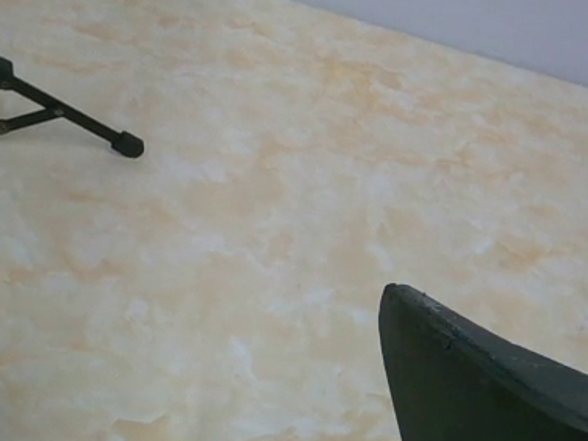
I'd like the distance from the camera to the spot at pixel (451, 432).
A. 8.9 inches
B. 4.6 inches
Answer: B.
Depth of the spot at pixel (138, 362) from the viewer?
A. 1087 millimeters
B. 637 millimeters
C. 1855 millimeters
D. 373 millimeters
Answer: D.
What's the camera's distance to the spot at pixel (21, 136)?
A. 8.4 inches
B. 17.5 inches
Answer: B.
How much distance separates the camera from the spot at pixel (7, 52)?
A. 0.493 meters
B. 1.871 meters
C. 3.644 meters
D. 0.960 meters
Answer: A.
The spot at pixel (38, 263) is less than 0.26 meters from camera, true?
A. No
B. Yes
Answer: A.
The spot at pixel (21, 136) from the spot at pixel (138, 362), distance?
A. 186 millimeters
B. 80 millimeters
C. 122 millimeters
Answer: A.
